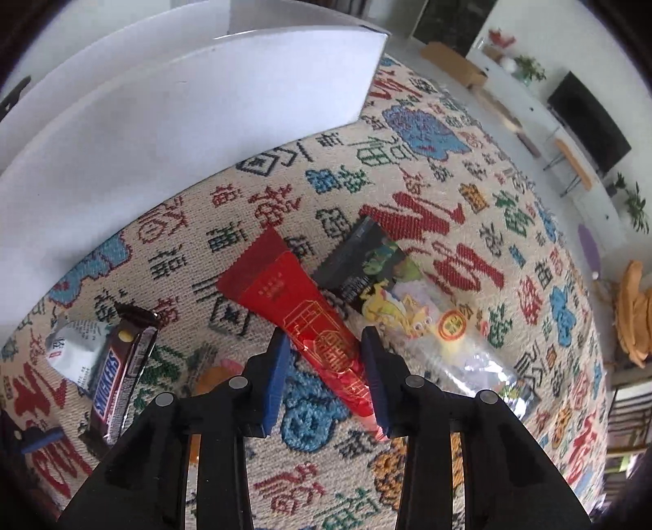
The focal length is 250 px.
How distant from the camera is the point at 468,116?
284mm

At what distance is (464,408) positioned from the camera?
0.203ft

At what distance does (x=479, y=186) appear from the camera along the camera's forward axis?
22.1 centimetres

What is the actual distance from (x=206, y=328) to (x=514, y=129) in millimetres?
2492

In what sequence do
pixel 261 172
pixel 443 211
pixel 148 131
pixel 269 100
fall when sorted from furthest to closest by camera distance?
pixel 443 211 > pixel 261 172 > pixel 269 100 > pixel 148 131

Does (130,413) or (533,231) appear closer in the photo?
(130,413)

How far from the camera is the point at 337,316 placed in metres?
0.11

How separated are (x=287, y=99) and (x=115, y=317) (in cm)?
18.8

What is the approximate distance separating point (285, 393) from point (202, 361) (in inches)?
1.98

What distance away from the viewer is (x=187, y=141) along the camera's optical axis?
0.12 metres

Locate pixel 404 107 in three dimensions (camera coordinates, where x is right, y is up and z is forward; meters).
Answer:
(0.099, 0.195, 0.245)

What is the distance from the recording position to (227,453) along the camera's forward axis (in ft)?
0.15

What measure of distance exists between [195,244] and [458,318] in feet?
0.55

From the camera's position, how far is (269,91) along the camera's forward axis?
131 mm

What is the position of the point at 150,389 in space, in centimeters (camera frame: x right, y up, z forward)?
(-10.1, -7.1, 11.1)

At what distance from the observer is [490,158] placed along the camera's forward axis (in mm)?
250

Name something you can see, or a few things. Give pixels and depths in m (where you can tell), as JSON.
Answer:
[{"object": "clear yellow-printed packet", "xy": [440, 326]}, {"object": "dark snack packet", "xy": [363, 261], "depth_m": 0.127}, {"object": "long red snack packet", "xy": [302, 318], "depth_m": 0.112}, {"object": "white box wall", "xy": [183, 102], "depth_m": 0.099}]

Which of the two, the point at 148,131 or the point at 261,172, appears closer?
the point at 148,131
